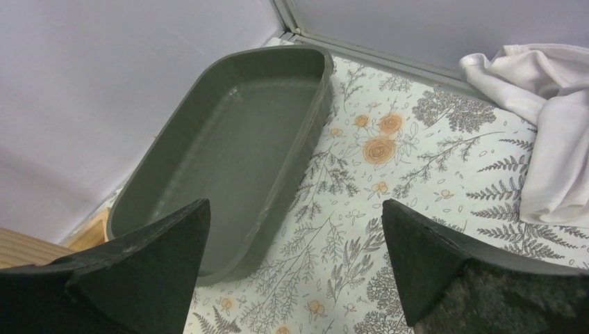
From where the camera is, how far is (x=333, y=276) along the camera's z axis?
1.014ft

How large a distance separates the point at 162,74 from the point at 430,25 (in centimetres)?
45.7

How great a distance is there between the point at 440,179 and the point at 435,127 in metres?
0.070

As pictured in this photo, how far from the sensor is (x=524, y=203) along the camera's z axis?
10.30 inches

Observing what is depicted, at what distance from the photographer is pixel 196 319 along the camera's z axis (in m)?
0.346

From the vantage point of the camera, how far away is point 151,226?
105mm

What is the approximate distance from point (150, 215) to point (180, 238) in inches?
15.31

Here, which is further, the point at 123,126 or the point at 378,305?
the point at 123,126

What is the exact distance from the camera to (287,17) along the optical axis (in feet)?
2.062

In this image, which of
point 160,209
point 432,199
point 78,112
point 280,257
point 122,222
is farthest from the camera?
point 78,112

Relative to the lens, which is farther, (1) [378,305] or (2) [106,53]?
(2) [106,53]

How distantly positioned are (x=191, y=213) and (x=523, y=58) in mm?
391

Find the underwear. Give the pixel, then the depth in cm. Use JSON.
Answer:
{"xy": [549, 97], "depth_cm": 31.7}

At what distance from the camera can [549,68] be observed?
0.315 m

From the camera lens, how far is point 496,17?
0.341 m

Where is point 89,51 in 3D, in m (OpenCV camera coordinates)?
(-0.329, -0.189, 0.471)

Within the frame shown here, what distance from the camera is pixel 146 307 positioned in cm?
8.7

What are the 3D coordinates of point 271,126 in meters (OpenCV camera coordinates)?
(-0.039, -0.069, 0.466)
